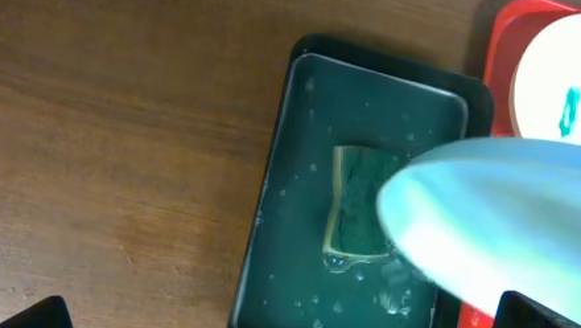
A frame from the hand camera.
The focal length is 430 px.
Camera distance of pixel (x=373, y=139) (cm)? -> Somewhere near 39.3 centimetres.
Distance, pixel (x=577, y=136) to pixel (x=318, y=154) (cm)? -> It's about 27.0 centimetres.
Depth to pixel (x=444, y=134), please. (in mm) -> Close to 404 millimetres.
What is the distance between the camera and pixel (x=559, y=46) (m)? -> Somewhere near 0.430 metres.
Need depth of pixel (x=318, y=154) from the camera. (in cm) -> Around 38.4 centimetres.
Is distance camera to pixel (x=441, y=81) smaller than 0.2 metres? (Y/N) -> N
